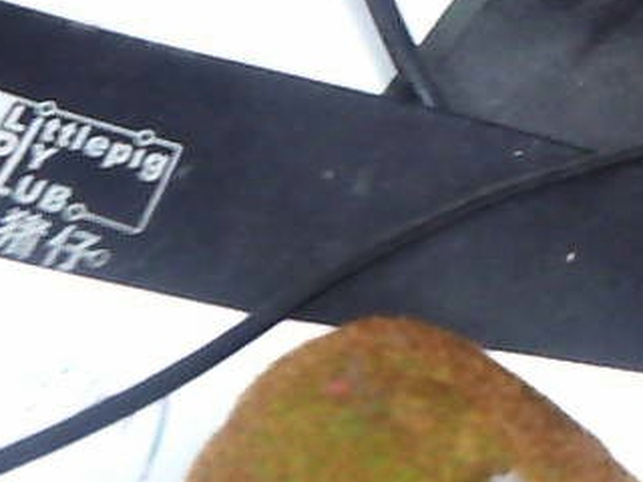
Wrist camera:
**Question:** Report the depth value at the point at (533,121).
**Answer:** 17.7 cm

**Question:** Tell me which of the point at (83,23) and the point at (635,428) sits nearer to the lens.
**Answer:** the point at (635,428)

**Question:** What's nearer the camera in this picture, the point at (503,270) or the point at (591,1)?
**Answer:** the point at (503,270)

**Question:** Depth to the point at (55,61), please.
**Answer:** 18.4 cm

